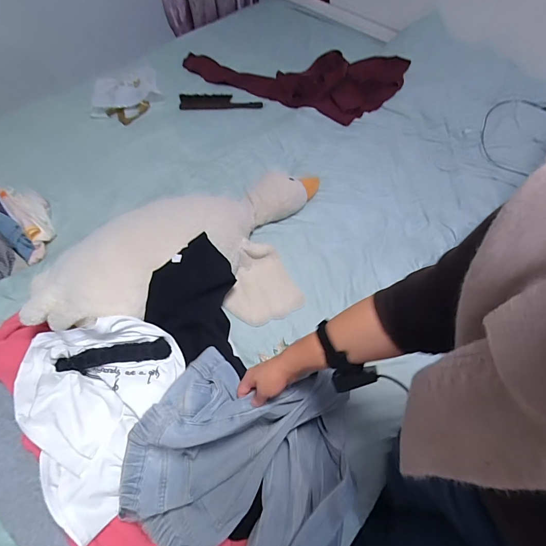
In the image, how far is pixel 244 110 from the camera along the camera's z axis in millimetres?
1489

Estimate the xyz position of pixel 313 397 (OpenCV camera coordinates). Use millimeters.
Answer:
(79, 244, 673)

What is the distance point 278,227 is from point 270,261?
12.4 cm

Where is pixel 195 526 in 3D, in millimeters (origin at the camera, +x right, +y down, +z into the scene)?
(-141, 460, 626)

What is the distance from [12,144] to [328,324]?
1.564 metres

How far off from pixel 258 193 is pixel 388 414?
2.242 feet

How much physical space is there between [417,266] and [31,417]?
3.396 feet

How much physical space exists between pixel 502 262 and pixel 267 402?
45.8 cm

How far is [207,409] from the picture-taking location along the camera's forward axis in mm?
614

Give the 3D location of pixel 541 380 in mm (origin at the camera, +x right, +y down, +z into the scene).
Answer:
(141, 56, 182)

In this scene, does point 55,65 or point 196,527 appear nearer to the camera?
point 196,527

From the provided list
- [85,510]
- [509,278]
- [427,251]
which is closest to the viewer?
[509,278]

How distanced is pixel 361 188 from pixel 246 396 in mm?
865

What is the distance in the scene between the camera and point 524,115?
1.285 meters

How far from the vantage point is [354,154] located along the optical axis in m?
1.276

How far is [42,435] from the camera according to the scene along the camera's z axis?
662 millimetres

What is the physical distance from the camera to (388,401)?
858 millimetres

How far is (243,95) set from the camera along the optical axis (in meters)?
1.501

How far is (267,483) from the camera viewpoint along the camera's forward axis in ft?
2.260

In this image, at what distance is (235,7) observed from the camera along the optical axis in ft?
6.273

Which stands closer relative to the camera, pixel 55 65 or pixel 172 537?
pixel 172 537

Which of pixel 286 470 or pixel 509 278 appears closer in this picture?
pixel 509 278

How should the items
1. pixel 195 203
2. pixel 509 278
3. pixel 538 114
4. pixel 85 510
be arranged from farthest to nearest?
1. pixel 538 114
2. pixel 195 203
3. pixel 85 510
4. pixel 509 278
